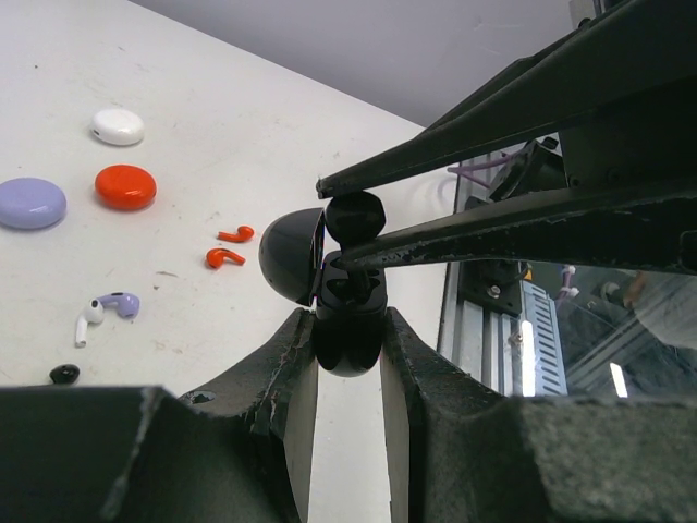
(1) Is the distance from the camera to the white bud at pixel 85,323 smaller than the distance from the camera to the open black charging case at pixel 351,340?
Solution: no
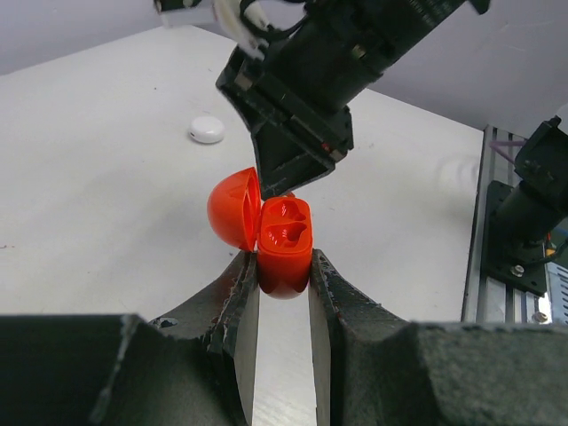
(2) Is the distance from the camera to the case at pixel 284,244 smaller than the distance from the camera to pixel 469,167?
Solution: yes
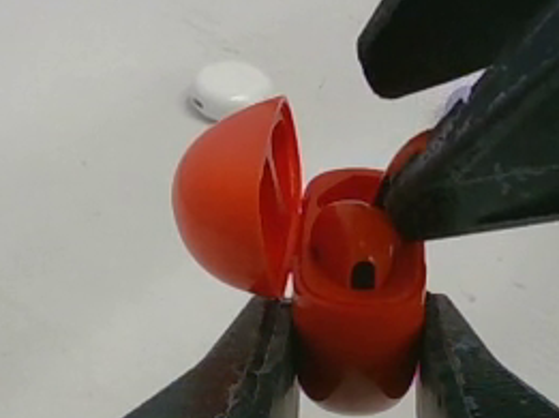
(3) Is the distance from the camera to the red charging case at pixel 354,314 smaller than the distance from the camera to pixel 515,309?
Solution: yes
